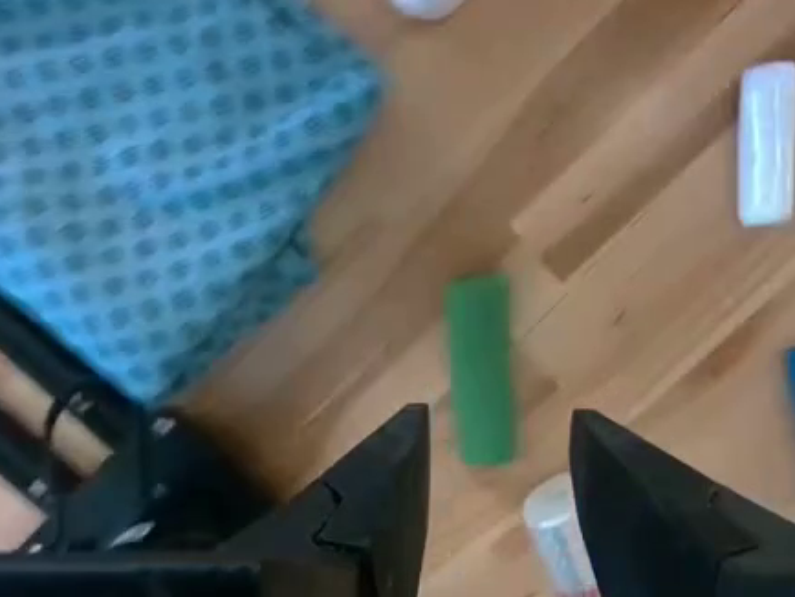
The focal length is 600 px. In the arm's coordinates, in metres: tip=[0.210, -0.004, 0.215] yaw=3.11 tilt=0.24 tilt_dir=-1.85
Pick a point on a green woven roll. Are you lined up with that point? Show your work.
Green woven roll: pixel (477, 295)
Spot straight below the gripper: (453, 325)
Error right in the picture: about 0.012 m
Error up in the picture: about 0.016 m
Picture right, in the arm's axes = (cos(yaw), sin(yaw)) = (cos(3.11), sin(3.11)) = (-1.000, 0.032)
Picture up, in the arm's axes = (-sin(yaw), cos(yaw)) = (-0.032, -1.000)
Move = error right * picture right + error up * picture up = 0.012 * (-1.000, 0.032) + 0.016 * (-0.032, -1.000) = (-0.013, -0.016) m
Goal = tip + move = (0.210, -0.004) + (-0.013, -0.016) = (0.197, -0.020) m
Length of the move = sqrt((-0.013)^2 + (-0.016)^2) = 0.021 m
Lined up (within 0.02 m)? 0.021 >= 0.02, so no
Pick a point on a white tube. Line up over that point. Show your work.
White tube: pixel (770, 83)
Spot straight below the gripper: (453, 325)
Error right in the picture: about 0.161 m
Error up in the picture: about 0.122 m
Picture right, in the arm's axes = (cos(yaw), sin(yaw)) = (cos(3.11), sin(3.11)) = (-1.000, 0.032)
Picture up, in the arm's axes = (-sin(yaw), cos(yaw)) = (-0.032, -1.000)
Move = error right * picture right + error up * picture up = 0.161 * (-1.000, 0.032) + 0.122 * (-0.032, -1.000) = (-0.165, -0.117) m
Goal = tip + move = (0.210, -0.004) + (-0.165, -0.117) = (0.045, -0.121) m
Length of the move = sqrt((-0.165)^2 + (-0.117)^2) = 0.202 m
Already lined up (within 0.02 m)? 0.202 >= 0.02, so no
